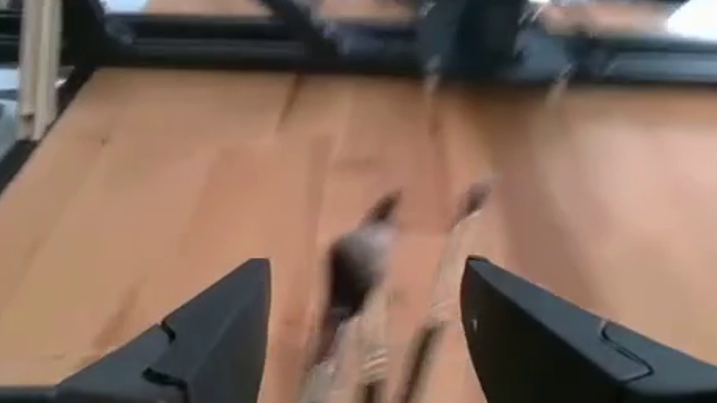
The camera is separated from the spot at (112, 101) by 41.6 cm.
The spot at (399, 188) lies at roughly 35.8 cm from the camera.
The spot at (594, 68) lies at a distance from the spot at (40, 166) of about 45.7 cm.
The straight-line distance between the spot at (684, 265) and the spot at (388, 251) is 18.0 cm.
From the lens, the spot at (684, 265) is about 32.2 cm away.
